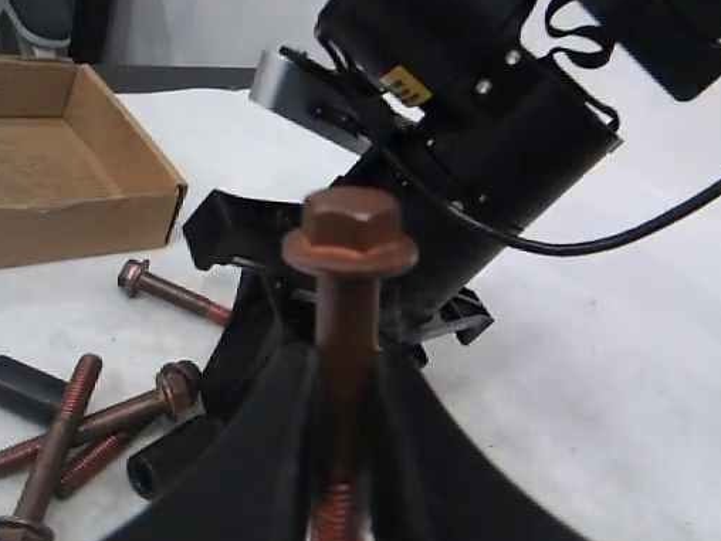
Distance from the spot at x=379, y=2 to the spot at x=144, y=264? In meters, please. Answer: 0.205 meters.
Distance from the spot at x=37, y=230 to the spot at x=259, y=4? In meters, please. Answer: 0.874 meters.
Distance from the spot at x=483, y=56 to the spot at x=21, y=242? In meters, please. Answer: 0.236 meters.
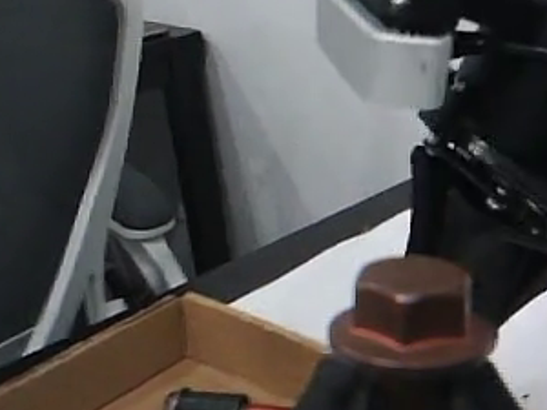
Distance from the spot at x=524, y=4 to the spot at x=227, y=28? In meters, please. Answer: 1.176 meters.
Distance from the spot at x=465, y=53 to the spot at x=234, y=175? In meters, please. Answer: 1.308 meters.
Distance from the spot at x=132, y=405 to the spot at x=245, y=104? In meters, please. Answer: 0.993 meters.
